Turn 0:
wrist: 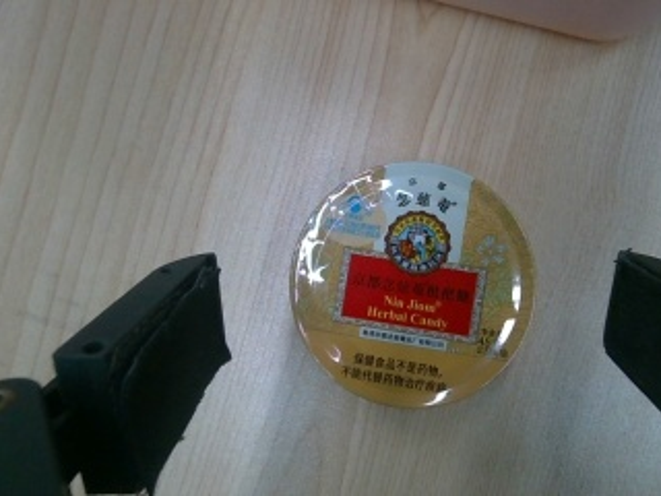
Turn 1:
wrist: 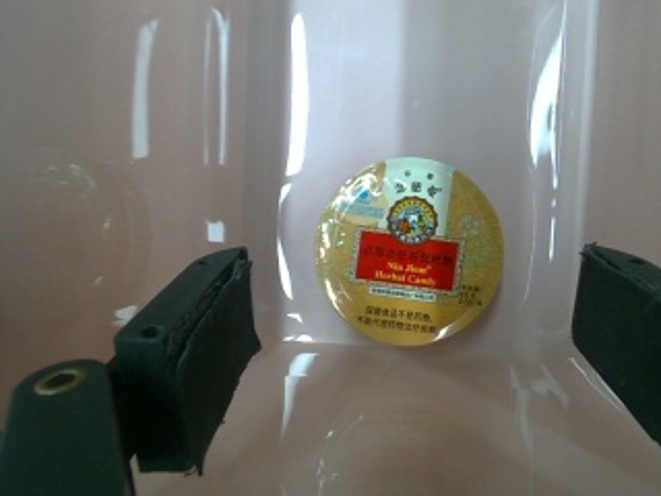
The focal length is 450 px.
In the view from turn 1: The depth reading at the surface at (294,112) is 0.192m.
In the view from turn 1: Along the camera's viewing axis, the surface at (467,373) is 0.191m out.
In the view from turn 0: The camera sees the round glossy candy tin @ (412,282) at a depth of 0.125m.
